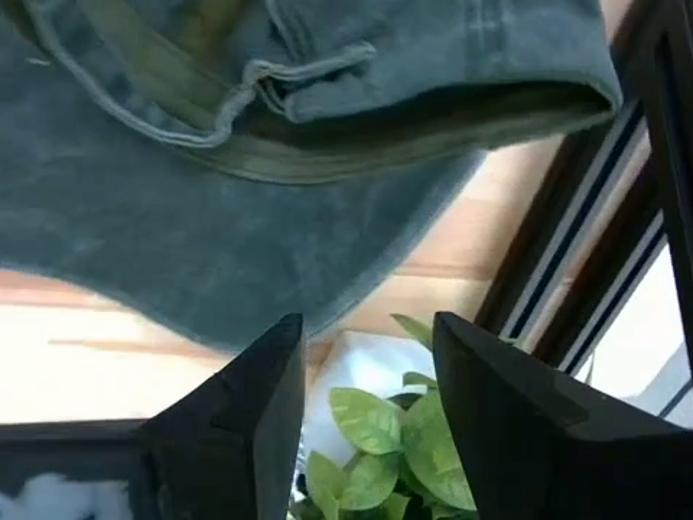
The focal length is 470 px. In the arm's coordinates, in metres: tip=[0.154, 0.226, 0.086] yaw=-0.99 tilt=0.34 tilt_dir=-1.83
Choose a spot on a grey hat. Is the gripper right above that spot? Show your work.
Grey hat: pixel (215, 117)
Spot straight below the gripper: (290, 142)
Gap right in the picture ≈ -0.031 m
Gap up in the picture ≈ 0.020 m
Picture right, in the arm's axes = (cos(yaw), sin(yaw)) = (cos(-0.99), sin(-0.99)) = (0.549, -0.836)
Picture up, in the arm's axes = (-sin(yaw), cos(yaw)) = (0.836, 0.549)
Move = gap right · picture right + gap up · picture up = -0.031 · (0.549, -0.836) + 0.020 · (0.836, 0.549) = (0.000, 0.037) m
New position = tip + move = (0.154, 0.226) + (0.000, 0.037) = (0.154, 0.263) m
Length of the move = √(0.000² + 0.037²) = 0.037 m
Lined up (within 0.02 m)? 0.037 ≥ 0.02, so no
